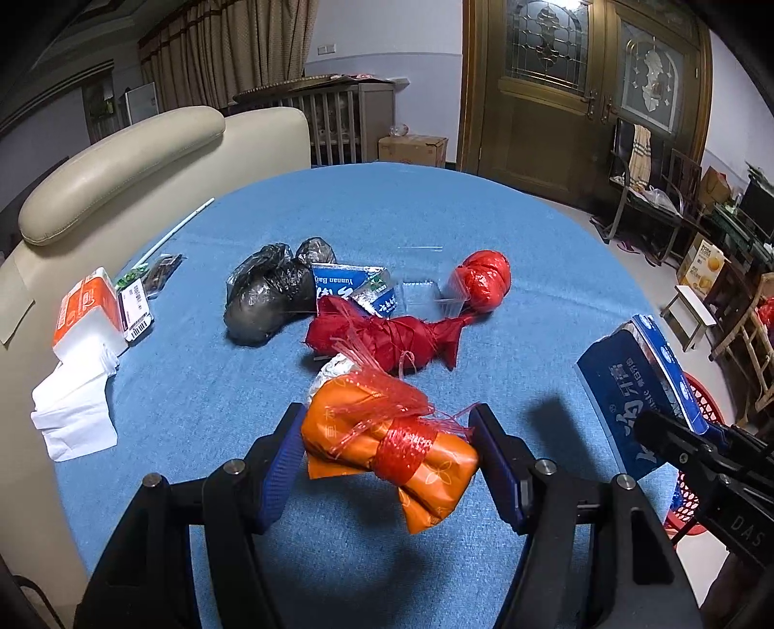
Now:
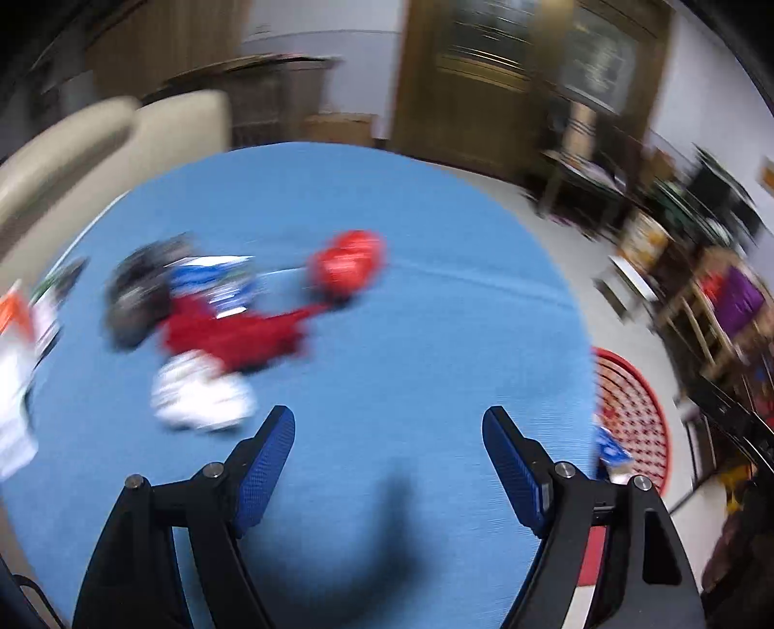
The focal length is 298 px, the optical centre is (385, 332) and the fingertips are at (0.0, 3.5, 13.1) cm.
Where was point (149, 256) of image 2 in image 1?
[281, 254]
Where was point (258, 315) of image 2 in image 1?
[417, 320]
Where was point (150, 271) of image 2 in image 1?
[281, 269]
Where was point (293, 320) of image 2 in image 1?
[449, 327]
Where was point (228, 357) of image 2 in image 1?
[384, 359]
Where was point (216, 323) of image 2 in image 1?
[374, 324]
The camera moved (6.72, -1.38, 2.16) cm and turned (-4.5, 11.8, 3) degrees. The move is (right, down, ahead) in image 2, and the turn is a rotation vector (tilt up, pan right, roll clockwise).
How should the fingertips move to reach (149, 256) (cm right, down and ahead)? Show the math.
In image 1: (281, 254)
Lens distortion: too large to triangulate
Depth by eye: about 20.7 cm
Right of the camera: about -22.1 cm
Down from the camera: about -7.1 cm
From the fingertips = (right, down, depth) - fingertips = (-22.1, -7.1, 20.7) - (0.0, 3.5, 13.1) = (-22.1, -10.6, 7.6) cm
Would the fingertips close on that exact spot? no
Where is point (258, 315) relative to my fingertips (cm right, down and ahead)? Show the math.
In image 1: (417, 320)
Lens distortion: too large to triangulate
Depth by eye: about 19.8 cm
Right of the camera: about -9.1 cm
Down from the camera: about -1.2 cm
From the fingertips = (right, down, depth) - fingertips = (-9.1, -1.2, 19.8) - (0.0, 3.5, 13.1) = (-9.1, -4.7, 6.7) cm
Would the fingertips close on that exact spot? no
